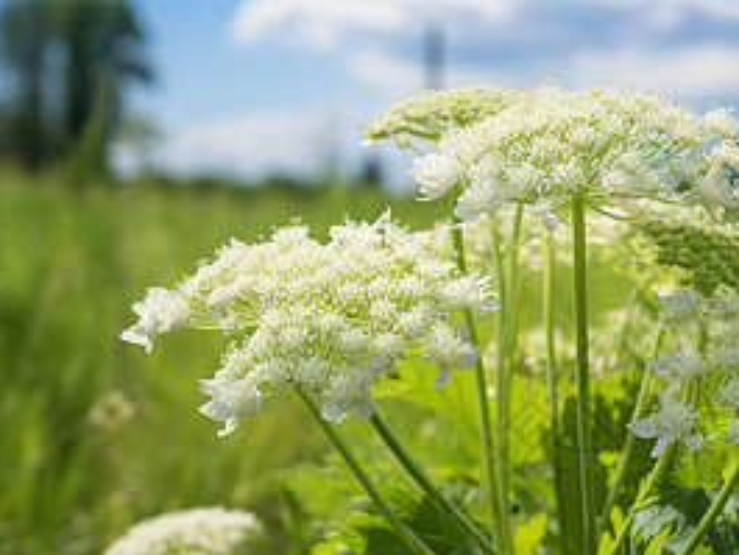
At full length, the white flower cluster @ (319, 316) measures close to 6.6 inches.
